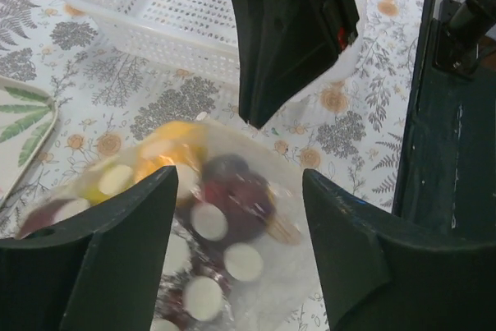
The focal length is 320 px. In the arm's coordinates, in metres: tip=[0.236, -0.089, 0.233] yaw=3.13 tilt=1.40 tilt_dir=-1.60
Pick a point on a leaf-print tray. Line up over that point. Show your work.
Leaf-print tray: pixel (20, 112)
Spot straight below the gripper: (214, 258)
Gap right in the image ≈ -0.243 m
Gap up in the image ≈ 0.157 m
Image right, in the arm's axes = (cos(yaw), sin(yaw)) = (cos(3.13), sin(3.13)) = (-1.000, 0.012)
Image up, in the arm's axes = (-sin(yaw), cos(yaw)) = (-0.012, -1.000)
Move = gap right · image right + gap up · image up = -0.243 · (-1.000, 0.012) + 0.157 · (-0.012, -1.000) = (0.241, -0.160) m
New position = tip + move = (0.236, -0.089) + (0.241, -0.160) = (0.477, -0.249) m
Length of the move = √(0.241² + (-0.160)²) = 0.289 m
Already lined up (within 0.02 m)? 0.289 ≥ 0.02, so no
